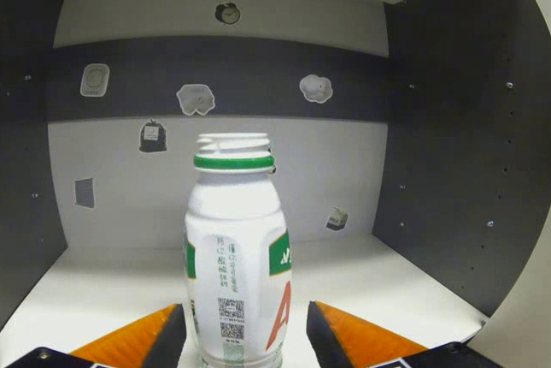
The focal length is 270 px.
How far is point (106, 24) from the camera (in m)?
0.290
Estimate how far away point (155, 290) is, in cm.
28.1
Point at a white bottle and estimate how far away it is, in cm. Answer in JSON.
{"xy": [235, 223], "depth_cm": 10.6}
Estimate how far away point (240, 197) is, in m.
0.109
